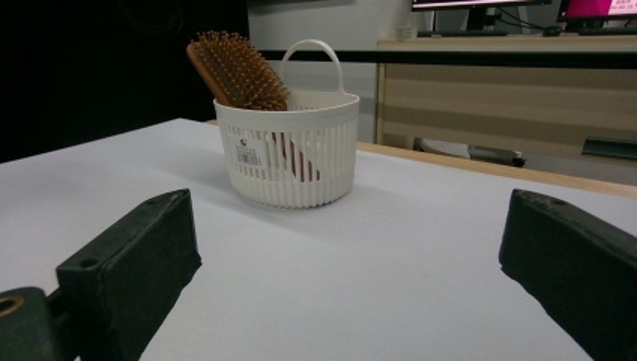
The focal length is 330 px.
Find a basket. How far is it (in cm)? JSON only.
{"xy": [289, 148], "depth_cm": 30.2}
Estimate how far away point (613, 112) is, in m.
1.094
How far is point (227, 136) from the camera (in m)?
0.329
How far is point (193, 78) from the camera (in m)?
1.351
